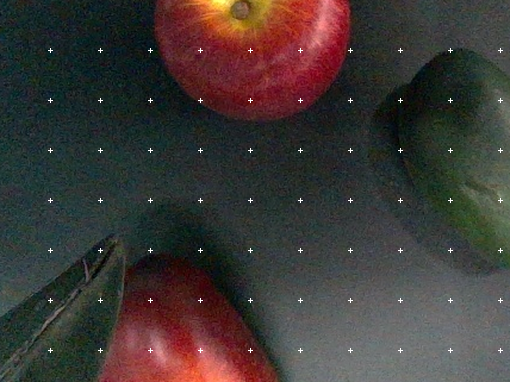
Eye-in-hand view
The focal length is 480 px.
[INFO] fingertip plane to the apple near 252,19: 9.8 cm
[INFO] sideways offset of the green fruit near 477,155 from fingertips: 6.9 cm right
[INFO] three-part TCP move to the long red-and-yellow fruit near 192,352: 4.1 cm left, then 8.5 cm down, then 3.9 cm forward
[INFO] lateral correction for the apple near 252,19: Left
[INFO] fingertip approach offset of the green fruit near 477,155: 8.5 cm
